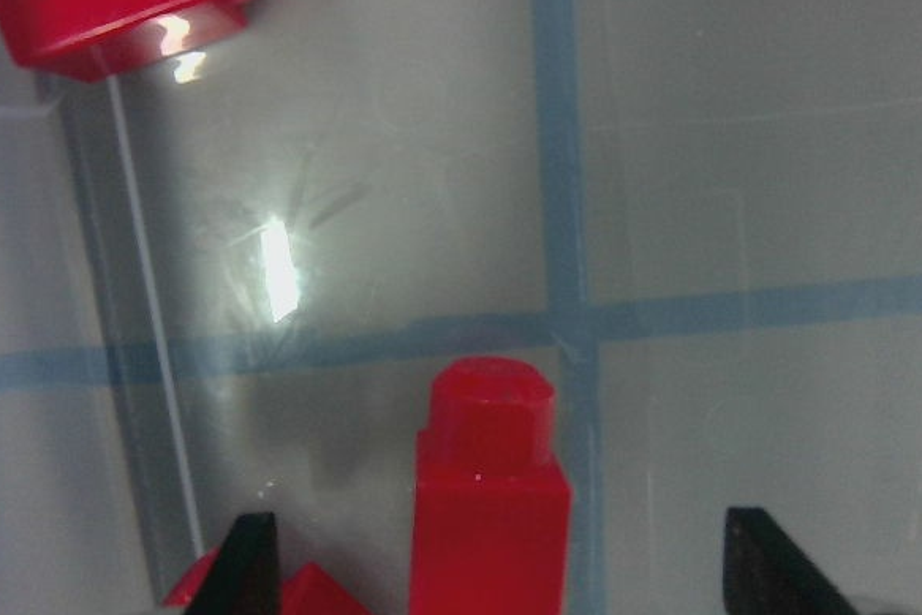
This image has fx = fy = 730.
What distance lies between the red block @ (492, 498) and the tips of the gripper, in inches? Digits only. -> 0.7
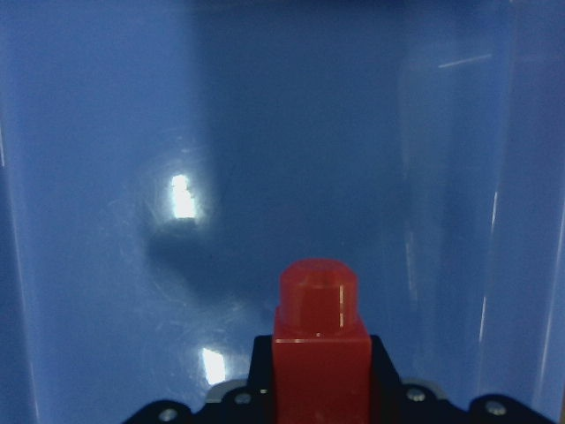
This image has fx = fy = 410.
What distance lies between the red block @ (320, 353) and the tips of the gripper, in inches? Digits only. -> 1.3
